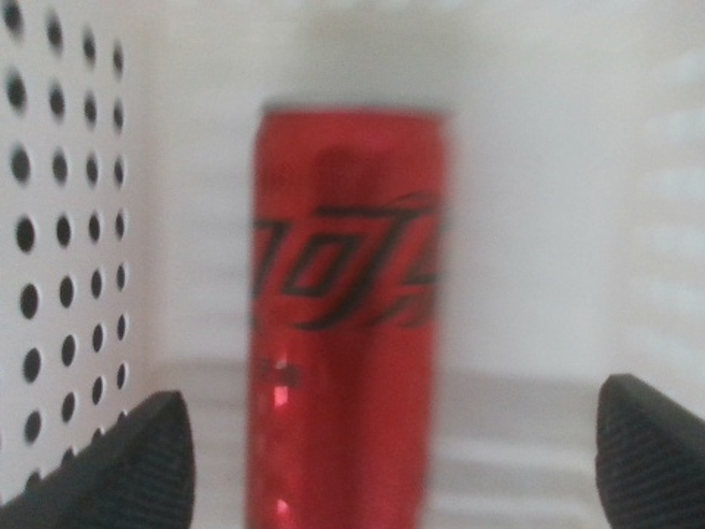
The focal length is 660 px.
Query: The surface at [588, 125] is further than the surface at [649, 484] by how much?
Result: Approx. 12.1 cm.
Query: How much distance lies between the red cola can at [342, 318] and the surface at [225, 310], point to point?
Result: Approx. 6.5 cm.
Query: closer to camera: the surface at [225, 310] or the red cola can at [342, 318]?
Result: The red cola can at [342, 318].
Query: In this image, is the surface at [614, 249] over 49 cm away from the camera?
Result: No.
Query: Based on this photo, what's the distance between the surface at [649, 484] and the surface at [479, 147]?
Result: Approx. 14.2 cm.
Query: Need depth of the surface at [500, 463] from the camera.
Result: Approx. 23.0 cm.
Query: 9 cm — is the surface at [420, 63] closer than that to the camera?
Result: No.
